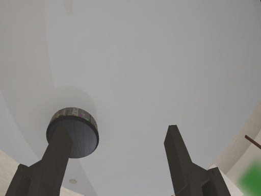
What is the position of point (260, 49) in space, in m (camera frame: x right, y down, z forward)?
(0.507, -0.190, 0.314)

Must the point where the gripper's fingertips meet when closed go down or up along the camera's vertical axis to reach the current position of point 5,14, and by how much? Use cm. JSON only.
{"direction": "up", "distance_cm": 15.7}

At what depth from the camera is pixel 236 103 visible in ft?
1.153

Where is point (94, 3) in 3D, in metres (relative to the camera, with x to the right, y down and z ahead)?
(-0.051, -0.135, 0.150)

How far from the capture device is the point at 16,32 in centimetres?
12.7

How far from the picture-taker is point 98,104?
20.9 cm

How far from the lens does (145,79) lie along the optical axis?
0.218m

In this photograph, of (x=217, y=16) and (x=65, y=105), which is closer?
(x=65, y=105)

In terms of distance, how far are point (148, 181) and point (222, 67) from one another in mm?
374

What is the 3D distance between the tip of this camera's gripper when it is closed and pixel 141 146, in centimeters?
19.1

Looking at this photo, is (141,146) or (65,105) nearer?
(65,105)

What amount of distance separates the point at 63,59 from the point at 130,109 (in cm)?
13.8

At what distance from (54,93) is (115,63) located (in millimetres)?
106

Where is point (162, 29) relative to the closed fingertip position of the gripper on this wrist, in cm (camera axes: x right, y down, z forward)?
(6.4, -14.2, 9.4)

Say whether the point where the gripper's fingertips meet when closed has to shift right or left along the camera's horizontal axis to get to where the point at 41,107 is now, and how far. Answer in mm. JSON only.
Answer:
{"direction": "left", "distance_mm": 132}

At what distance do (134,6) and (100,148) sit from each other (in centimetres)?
25.8

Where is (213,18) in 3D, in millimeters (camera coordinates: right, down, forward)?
(182, -173, 213)

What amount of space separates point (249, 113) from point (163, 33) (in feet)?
1.893

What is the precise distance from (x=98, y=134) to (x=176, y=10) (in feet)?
0.802

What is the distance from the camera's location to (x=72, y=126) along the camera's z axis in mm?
171

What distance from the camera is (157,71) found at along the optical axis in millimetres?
219

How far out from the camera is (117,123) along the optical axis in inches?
9.16

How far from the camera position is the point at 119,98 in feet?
0.710

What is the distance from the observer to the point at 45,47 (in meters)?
0.153
